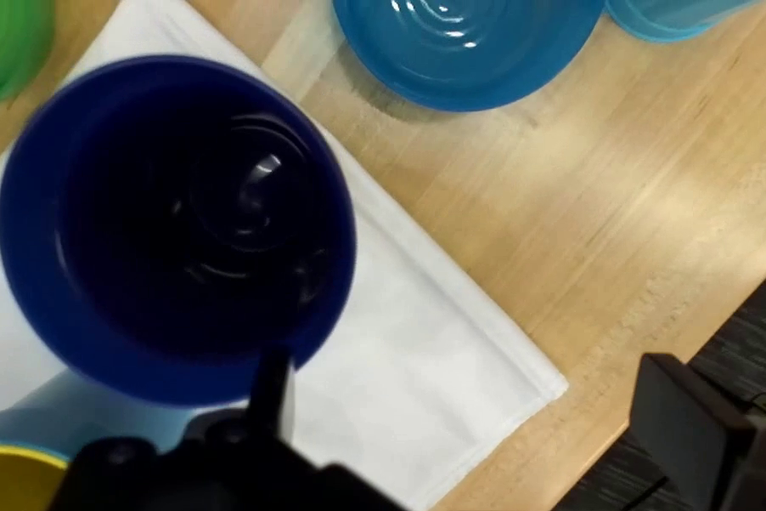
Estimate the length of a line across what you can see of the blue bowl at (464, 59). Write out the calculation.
Actual size: about 9.6 cm
Opposite edges: (357, 56), (574, 56)
Apparent size = 574 - 357 = 217 px
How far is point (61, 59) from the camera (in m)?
0.309
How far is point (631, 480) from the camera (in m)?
1.477
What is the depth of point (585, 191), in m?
0.332
